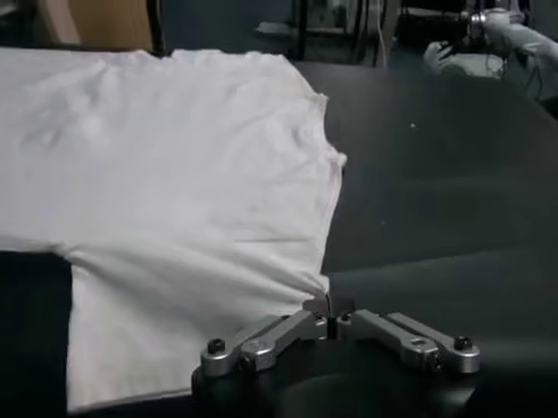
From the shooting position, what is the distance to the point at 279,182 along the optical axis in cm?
39.1

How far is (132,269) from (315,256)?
143 millimetres

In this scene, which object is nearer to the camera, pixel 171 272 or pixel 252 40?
pixel 171 272

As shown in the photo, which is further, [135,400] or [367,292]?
[367,292]

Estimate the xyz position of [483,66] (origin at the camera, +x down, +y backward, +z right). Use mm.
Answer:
(-970, -2436, 1390)

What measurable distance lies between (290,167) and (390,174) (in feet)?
0.384

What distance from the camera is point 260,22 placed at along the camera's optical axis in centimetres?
374.4

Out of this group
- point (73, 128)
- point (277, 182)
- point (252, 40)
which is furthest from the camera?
point (252, 40)

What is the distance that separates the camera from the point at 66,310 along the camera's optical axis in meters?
0.284

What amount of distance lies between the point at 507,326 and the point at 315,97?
39.5 centimetres

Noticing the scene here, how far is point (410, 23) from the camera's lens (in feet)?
11.749

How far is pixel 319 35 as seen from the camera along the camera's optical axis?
11.298 feet

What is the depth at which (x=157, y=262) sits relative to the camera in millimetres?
296

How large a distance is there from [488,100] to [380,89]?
0.179m

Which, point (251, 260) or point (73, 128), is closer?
point (251, 260)

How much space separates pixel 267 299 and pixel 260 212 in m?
0.093

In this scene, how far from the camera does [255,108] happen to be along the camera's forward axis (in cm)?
51.8

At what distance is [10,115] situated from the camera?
1.594 ft

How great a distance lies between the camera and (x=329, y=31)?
344.2 centimetres

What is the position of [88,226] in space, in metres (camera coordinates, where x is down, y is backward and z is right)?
(0.015, -0.333, -0.163)

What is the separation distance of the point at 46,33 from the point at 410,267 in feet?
4.064

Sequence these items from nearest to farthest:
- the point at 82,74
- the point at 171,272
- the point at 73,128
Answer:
the point at 171,272
the point at 73,128
the point at 82,74

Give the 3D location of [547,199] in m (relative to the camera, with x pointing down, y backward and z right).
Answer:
(-0.011, -0.397, 0.303)
